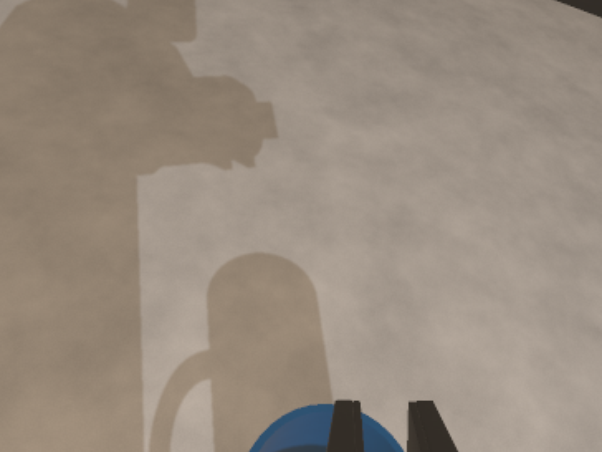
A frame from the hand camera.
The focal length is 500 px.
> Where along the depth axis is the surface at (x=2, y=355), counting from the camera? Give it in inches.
About 11.2 in
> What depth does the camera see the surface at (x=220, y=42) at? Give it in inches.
About 20.3 in
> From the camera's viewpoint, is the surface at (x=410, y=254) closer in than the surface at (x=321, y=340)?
No
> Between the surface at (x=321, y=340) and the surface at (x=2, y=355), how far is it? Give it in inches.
About 7.0 in
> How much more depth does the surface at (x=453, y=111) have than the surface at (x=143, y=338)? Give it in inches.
About 8.3 in
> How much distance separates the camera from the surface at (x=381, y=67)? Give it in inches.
About 21.4 in
